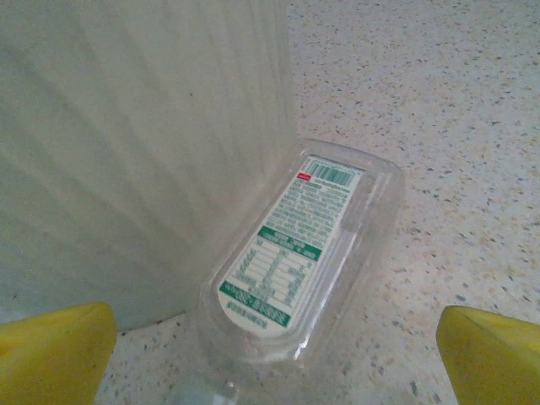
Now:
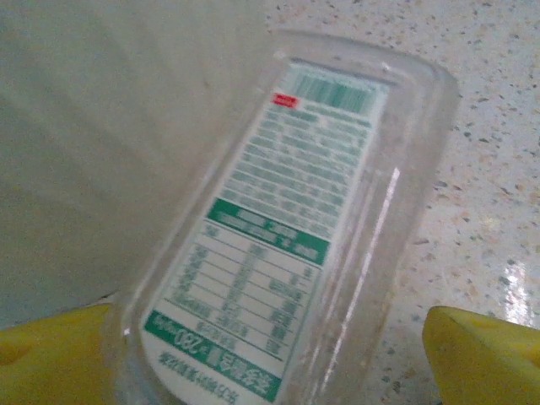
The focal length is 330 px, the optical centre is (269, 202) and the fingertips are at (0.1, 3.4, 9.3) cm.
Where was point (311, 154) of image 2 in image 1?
[316, 205]
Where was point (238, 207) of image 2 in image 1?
[274, 230]
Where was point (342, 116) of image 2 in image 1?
[335, 186]
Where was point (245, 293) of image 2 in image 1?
[275, 274]
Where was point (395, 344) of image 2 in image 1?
[380, 340]
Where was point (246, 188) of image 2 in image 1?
[279, 221]
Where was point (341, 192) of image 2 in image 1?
[330, 225]
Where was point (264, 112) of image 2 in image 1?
[292, 182]
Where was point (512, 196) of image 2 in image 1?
[467, 239]
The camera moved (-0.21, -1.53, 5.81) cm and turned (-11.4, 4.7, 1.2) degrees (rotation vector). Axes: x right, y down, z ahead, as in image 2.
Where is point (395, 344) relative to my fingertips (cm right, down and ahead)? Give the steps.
Match in image 1: (380, 340)
Lens distortion: small
Corrected for the turn = (380, 340) rotated by (11.4, -4.7, -1.2) degrees = (347, 264)
Disparity in y = 264 − 344 = -80 px
Pixels from centre = 264 − 202 = 62 px
Depth = (focal length × move down − pixels from centre × move ahead) ÷ disparity = (330 × (-1.53) − 62 × 5.81) ÷ (-80) = (-504.9 − 360.22) ÷ (-80) = -865.12 ÷ (-80) = 10.8 cm
Right of the camera = (x − centre x) × depth ÷ focal length = (395 − 269) × 10.8 ÷ 330 = 4.1 cm
Down from the camera = (y − centre y) × depth ÷ focal length = (344 − 202) × 10.8 ÷ 330 = 4.6 cm
From the fingertips = (right, down, depth) − fingertips = (4.1, 4.6, 10.8) − (0.1, 3.4, 9.3) = (4.0, 1.2, 1.5) cm
If I closed now, would that point be between the fingertips? no
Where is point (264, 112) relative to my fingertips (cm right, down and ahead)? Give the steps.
Match in image 1: (292, 182)
Lens distortion: small
Corrected for the turn = (292, 182) rotated by (11.4, -4.7, -1.2) degrees = (264, 114)
Disparity in y = 114 − 112 = 2 px, too small to triangulate
Depth ≈ 15.4 cm
Right of the camera = (x − centre x) × depth ÷ focal length = (264 − 269) × 15.4 ÷ 330 = -0.2 cm
Down from the camera = (y − centre y) × depth ÷ focal length = (112 − 202) × 15.4 ÷ 330 = -4.2 cm
From the fingertips = (right, down, depth) − fingertips = (-0.2, -4.2, 15.4) − (0.1, 3.4, 9.3) = (-0.3, -7.6, 6.1) cm
If I closed now, would that point be between the fingertips? no
